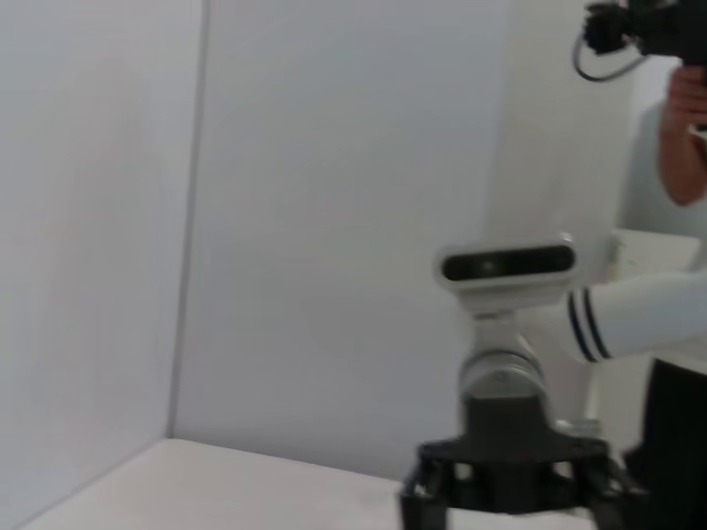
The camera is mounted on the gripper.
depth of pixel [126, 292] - 75.9cm
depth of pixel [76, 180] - 63.8cm
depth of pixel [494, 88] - 86.2cm
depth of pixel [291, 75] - 88.1cm
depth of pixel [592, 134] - 176.2cm
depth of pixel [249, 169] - 89.2cm
